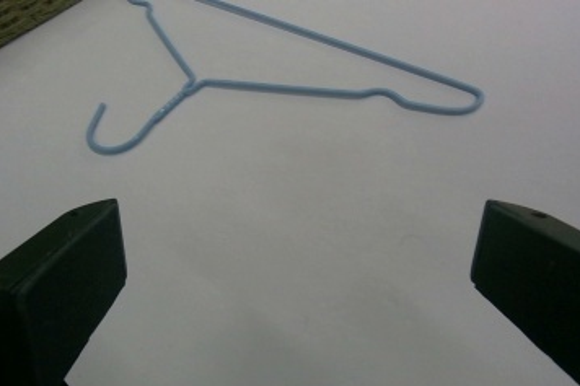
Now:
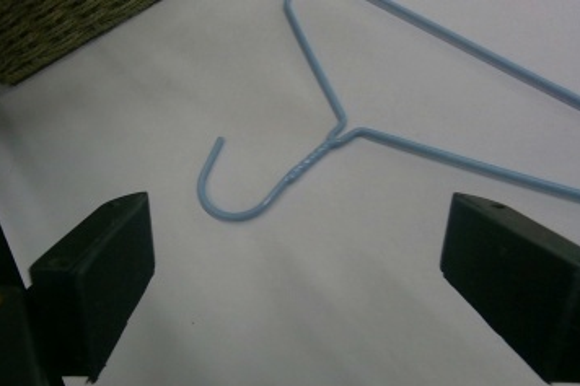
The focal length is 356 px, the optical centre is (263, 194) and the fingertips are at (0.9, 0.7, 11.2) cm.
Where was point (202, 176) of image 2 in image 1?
[90, 130]
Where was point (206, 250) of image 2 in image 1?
[94, 175]
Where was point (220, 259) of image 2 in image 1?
[105, 179]
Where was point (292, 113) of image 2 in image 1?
[155, 78]
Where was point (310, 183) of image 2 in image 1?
[172, 121]
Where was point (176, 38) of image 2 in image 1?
[60, 45]
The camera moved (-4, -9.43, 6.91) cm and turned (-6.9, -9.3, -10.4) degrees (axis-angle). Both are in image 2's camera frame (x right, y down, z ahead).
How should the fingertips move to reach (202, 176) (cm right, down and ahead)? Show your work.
Match in image 1: (90, 130)
Lens distortion: small
Corrected for the turn = (90, 130) rotated by (6.9, 9.3, 10.4) degrees = (170, 65)
Parallax in y = 65 − 176 = -111 px
Pixels from centre = 65 − 194 = -129 px
Depth = (focal length × move down − pixels from centre × move ahead) ÷ parallax = (356 × (-9.43) − (-129) × 6.91) ÷ (-111) = (-3357.08 − (-891.39)) ÷ (-111) = -2465.69 ÷ (-111) = 22.2 cm
Right of the camera = (x − centre x) × depth ÷ focal length = (202 − 263) × 22.2 ÷ 356 = -3.8 cm
Down from the camera = (y − centre y) × depth ÷ focal length = (176 − 194) × 22.2 ÷ 356 = -1.1 cm
From the fingertips = (right, down, depth) − fingertips = (-3.8, -1.1, 22.2) − (0.9, 0.7, 11.2) = (-4.7, -1.8, 11.0) cm
Between the fingers? no
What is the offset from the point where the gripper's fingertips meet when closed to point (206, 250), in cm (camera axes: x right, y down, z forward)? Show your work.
Match in image 1: (94, 175)
Lens distortion: small
Corrected for the turn = (94, 175) rotated by (6.9, 9.3, 10.4) degrees = (167, 110)
Parallax in y = 110 − 250 = -140 px
Pixels from centre = 110 − 194 = -84 px
Depth = (focal length × move down − pixels from centre × move ahead) ÷ parallax = (356 × (-9.43) − (-84) × 6.91) ÷ (-140) = (-3357.08 − (-580.44)) ÷ (-140) = -2776.64 ÷ (-140) = 19.8 cm
Right of the camera = (x − centre x) × depth ÷ focal length = (206 − 263) × 19.8 ÷ 356 = -3.2 cm
Down from the camera = (y − centre y) × depth ÷ focal length = (250 − 194) × 19.8 ÷ 356 = 3.1 cm
From the fingertips = (right, down, depth) − fingertips = (-3.2, 3.1, 19.8) − (0.9, 0.7, 11.2) = (-4.1, 2.4, 8.6) cm
Between the fingers? no
